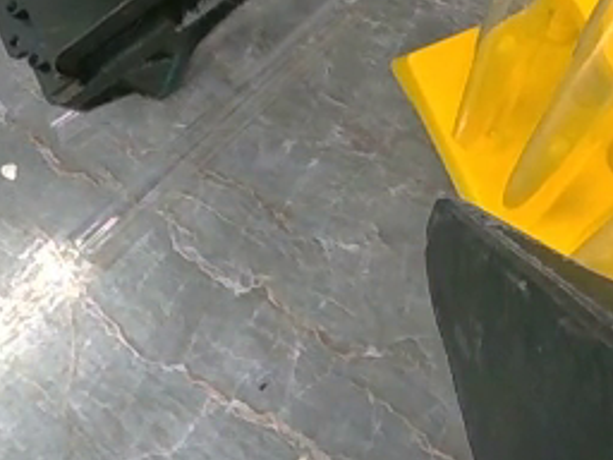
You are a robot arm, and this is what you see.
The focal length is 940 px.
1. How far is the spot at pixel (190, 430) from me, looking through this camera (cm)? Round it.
about 34 centimeters
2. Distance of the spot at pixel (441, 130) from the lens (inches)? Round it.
about 14 inches
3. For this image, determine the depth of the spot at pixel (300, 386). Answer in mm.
about 345 millimeters
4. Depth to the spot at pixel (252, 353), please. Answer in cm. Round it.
about 35 centimeters
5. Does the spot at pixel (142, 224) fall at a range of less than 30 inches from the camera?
yes
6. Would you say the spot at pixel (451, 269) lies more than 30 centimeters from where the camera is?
no
